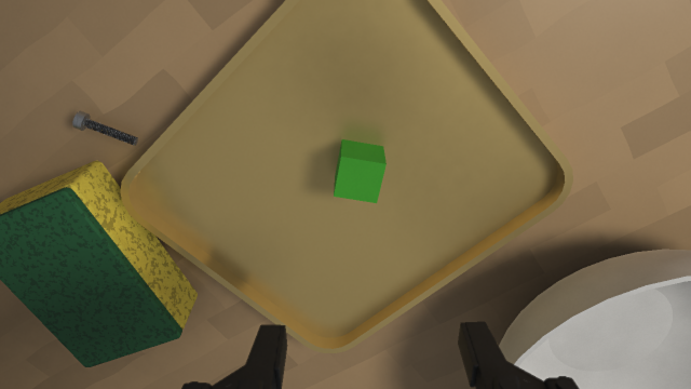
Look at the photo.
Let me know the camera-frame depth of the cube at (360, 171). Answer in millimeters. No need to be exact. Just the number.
236
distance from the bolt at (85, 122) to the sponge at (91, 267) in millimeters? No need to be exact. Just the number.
76
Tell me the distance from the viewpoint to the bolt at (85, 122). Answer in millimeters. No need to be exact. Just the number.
246
